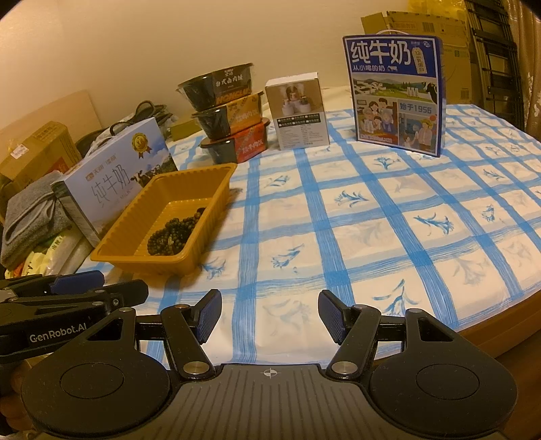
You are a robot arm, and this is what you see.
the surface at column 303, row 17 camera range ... 0.95 meters
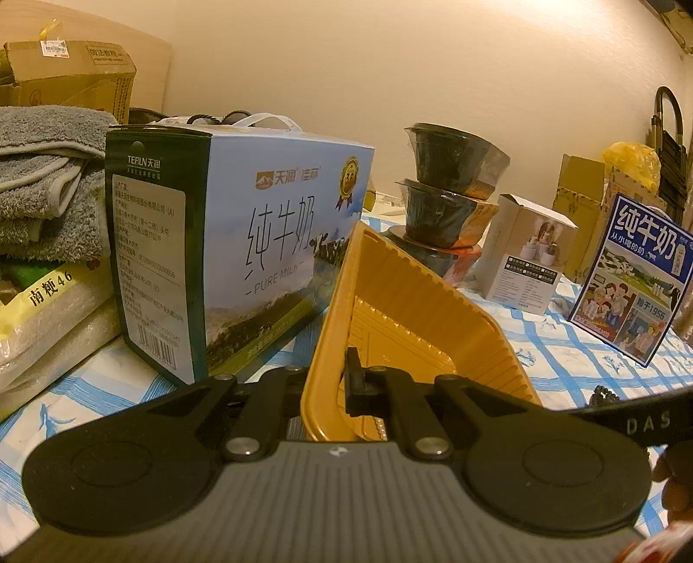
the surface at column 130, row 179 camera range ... 0.18 meters
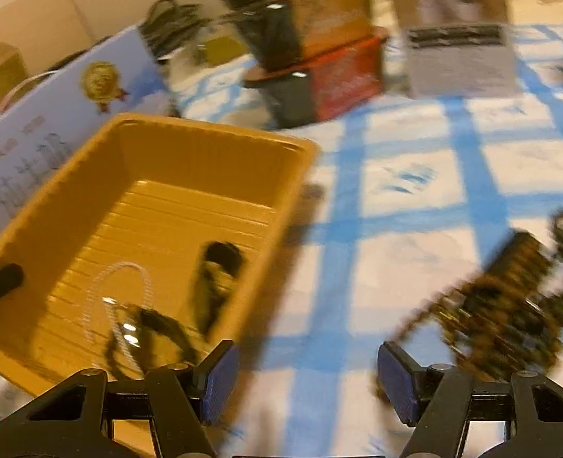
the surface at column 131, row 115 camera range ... 0.36 meters
